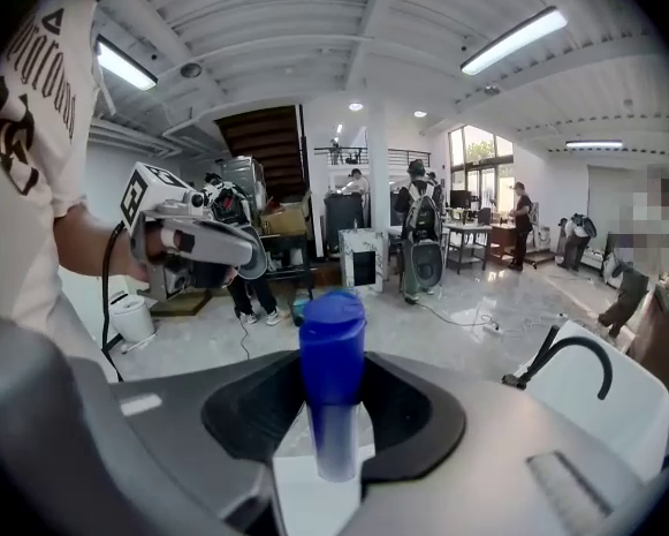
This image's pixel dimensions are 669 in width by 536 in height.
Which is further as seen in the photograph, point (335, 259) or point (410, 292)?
point (335, 259)

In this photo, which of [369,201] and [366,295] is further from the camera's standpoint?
[369,201]

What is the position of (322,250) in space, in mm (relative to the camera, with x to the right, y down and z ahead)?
(-179, -269, 2687)

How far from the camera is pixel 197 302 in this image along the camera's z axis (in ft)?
6.87

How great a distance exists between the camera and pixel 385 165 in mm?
2105

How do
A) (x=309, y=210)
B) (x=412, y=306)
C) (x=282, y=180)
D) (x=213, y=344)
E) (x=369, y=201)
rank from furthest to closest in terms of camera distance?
(x=282, y=180) → (x=369, y=201) → (x=309, y=210) → (x=412, y=306) → (x=213, y=344)

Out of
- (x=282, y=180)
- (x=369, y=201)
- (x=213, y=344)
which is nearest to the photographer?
(x=213, y=344)

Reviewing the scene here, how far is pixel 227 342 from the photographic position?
1486mm

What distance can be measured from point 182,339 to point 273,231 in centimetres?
170.1

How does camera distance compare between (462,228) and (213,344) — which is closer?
(213,344)

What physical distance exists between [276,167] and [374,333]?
3.48 m

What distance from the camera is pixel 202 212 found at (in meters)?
0.20

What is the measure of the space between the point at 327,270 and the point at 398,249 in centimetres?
105.8

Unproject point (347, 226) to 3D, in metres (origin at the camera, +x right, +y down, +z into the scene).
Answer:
(0.194, -0.636, 2.616)

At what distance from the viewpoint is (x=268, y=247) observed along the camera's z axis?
190.8 centimetres

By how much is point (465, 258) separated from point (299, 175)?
3703 mm

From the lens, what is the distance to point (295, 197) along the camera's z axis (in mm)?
3022

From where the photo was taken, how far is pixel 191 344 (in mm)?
1438

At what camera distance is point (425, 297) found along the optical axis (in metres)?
2.00

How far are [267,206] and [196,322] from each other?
1.83m

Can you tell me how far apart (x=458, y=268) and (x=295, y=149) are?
3599 mm

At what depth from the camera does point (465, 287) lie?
2105 millimetres

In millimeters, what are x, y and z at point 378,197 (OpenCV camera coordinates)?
(593, -956, 2231)
